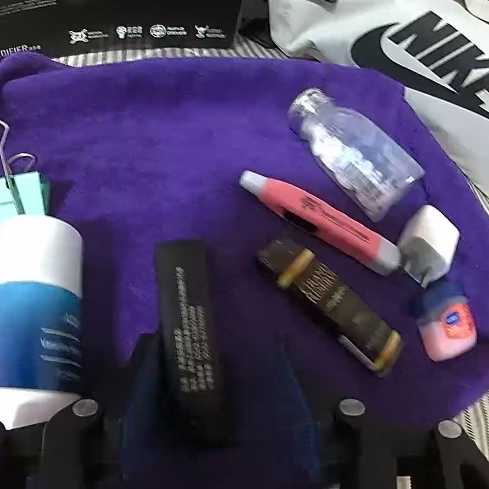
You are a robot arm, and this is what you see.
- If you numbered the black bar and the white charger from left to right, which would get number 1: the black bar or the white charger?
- The black bar
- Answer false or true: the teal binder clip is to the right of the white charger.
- False
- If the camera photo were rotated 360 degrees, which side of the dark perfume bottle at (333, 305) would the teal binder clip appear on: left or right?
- Left
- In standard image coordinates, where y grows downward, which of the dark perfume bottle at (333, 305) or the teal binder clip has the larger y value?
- The dark perfume bottle
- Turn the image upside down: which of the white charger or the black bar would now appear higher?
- The black bar
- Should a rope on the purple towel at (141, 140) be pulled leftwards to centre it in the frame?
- No
